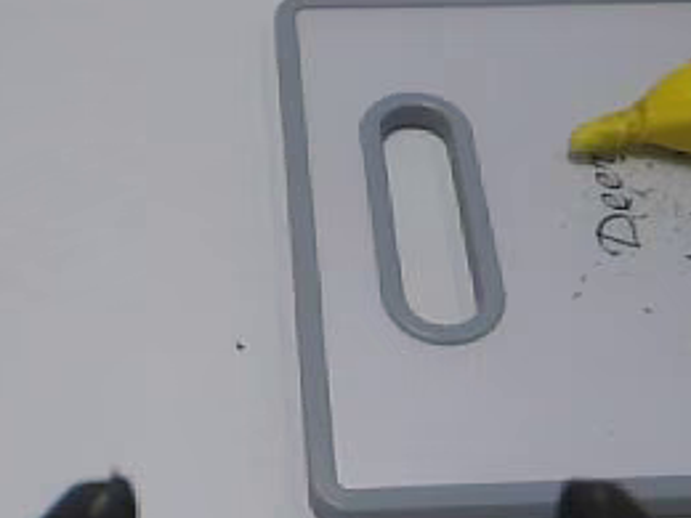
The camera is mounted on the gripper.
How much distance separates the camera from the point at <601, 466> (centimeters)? Roughly 38.5 centimeters from the viewpoint.
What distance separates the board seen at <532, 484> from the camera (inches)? That's 14.9 inches.
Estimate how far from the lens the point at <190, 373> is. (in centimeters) Roughly 40.3 centimeters from the viewpoint.
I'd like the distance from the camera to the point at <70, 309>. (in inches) About 16.4 inches from the camera.
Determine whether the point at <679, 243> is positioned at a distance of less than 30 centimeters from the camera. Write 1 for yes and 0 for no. 0
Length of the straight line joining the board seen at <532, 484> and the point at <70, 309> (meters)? Approximately 0.154 meters.
